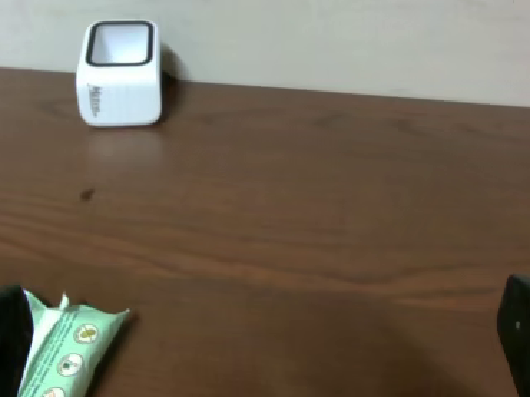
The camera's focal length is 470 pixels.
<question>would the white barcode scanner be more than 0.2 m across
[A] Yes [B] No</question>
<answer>B</answer>
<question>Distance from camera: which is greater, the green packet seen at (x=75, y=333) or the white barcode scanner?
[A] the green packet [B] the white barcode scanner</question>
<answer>B</answer>
